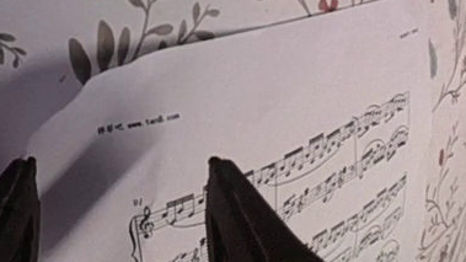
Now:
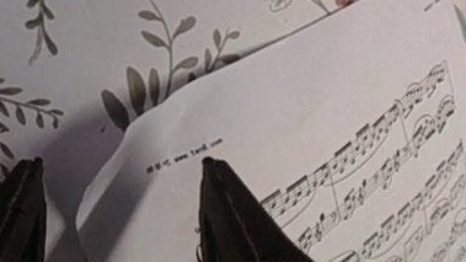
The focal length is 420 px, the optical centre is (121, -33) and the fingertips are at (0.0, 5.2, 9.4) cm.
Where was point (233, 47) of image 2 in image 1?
[209, 24]
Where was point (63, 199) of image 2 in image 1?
[7, 142]
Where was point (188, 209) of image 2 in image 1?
[133, 180]
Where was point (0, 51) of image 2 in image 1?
out of view
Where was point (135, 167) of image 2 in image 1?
[87, 125]
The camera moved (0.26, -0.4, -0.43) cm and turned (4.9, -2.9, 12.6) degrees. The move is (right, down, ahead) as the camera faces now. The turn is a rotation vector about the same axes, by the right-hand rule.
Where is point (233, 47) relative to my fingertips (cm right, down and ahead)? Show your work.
Same point in image 1: (209, 24)
Lens distortion: too large to triangulate
Estimated depth ≈ 12.7 cm
Right of the camera = (x − centre x) × depth / focal length = (233 − 121) × 12.7 / 420 = 3.4 cm
Down from the camera = (y − centre y) × depth / focal length = (47 − (-33)) × 12.7 / 420 = 2.4 cm
From the fingertips = (right, down, depth) − fingertips = (3.4, 2.4, 12.7) − (0.0, 5.2, 9.4) = (3.4, -2.8, 3.3) cm
Would closing now pinch that exact spot? no
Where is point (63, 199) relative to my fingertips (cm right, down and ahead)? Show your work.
Same point in image 1: (7, 142)
Lens distortion: too large to triangulate
Estimated depth ≈ 10.0 cm
Right of the camera ≈ -1.6 cm
Down from the camera ≈ 6.2 cm
From the fingertips = (right, down, depth) − fingertips = (-1.6, 6.2, 10.0) − (0.0, 5.2, 9.4) = (-1.6, 1.0, 0.6) cm
Would closing now pinch that exact spot? maybe
